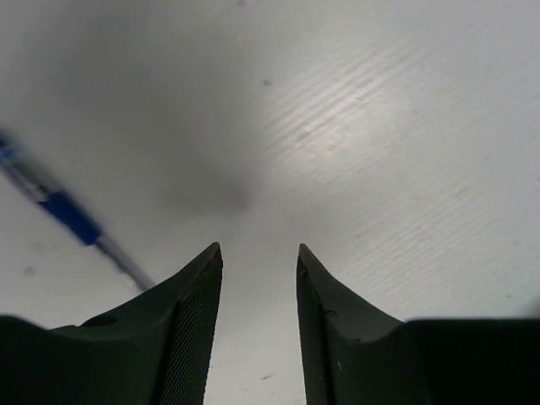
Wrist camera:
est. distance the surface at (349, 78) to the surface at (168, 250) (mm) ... 129
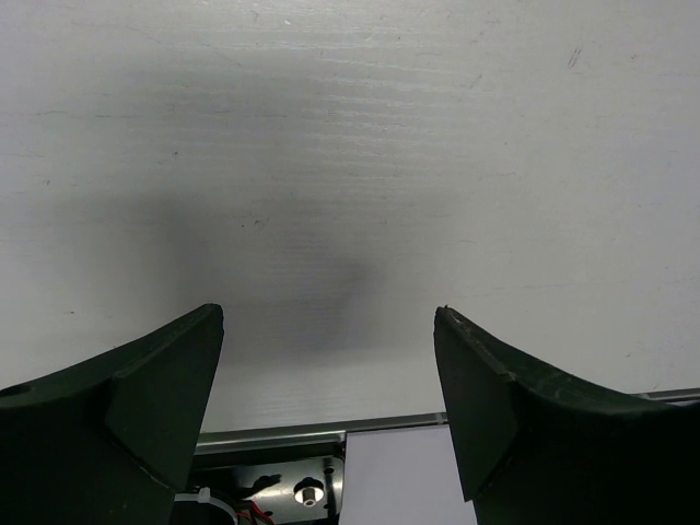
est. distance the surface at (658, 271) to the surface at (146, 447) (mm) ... 260
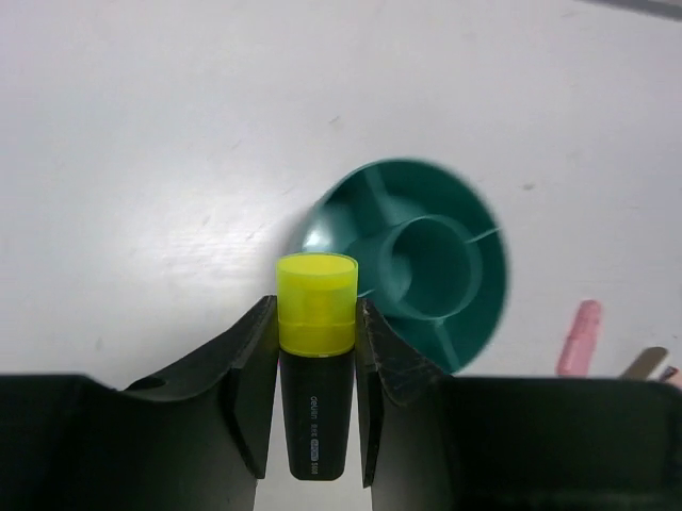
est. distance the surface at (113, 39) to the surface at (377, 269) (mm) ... 281
